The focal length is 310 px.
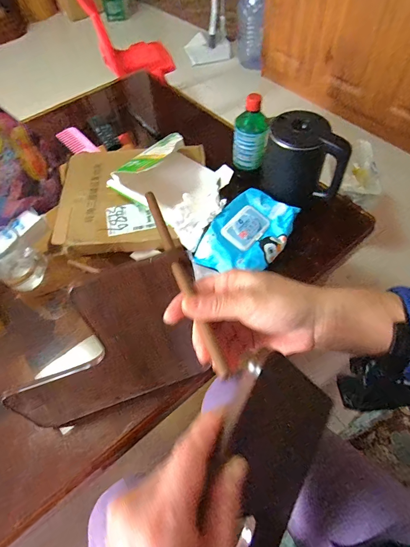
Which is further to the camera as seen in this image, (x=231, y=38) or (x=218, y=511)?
(x=231, y=38)

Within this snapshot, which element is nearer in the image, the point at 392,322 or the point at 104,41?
the point at 392,322

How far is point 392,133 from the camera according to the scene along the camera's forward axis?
1.55m

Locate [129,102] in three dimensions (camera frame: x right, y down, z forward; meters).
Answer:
(-0.243, -0.546, 1.001)

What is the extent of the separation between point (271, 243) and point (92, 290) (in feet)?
1.17

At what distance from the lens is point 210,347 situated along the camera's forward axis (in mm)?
246

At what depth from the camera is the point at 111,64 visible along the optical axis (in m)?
1.33

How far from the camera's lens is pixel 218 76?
199.4 centimetres

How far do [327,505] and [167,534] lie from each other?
342 millimetres

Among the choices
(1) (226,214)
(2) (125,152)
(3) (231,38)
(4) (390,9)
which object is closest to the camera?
(1) (226,214)

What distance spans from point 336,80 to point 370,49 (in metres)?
0.20

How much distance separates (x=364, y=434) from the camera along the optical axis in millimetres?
525

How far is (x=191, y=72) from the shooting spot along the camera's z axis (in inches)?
78.98

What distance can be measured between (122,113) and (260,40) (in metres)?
1.32

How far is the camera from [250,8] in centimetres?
171.4

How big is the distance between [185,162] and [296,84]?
145.4 cm

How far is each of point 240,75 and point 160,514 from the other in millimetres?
2327

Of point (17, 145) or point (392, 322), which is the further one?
point (17, 145)

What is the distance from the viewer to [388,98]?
4.715ft

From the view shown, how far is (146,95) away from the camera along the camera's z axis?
989mm

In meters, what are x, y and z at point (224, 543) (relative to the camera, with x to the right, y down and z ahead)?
(0.011, 0.145, 0.168)

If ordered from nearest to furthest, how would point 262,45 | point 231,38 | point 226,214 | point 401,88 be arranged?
point 226,214 → point 401,88 → point 262,45 → point 231,38

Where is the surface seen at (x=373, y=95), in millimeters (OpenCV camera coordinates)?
(798, -842, 1480)
